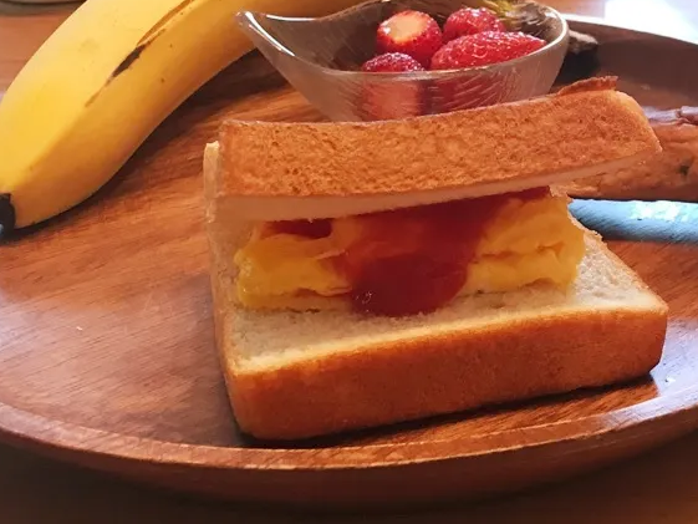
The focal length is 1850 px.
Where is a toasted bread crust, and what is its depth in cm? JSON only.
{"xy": [433, 149], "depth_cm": 47.6}
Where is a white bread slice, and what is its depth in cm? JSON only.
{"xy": [424, 349], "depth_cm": 47.4}
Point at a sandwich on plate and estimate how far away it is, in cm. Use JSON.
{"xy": [421, 262], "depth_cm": 49.0}
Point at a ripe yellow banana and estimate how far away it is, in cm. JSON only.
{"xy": [173, 47], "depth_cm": 64.6}
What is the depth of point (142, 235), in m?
0.583
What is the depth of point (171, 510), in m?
0.463
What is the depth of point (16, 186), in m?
0.571
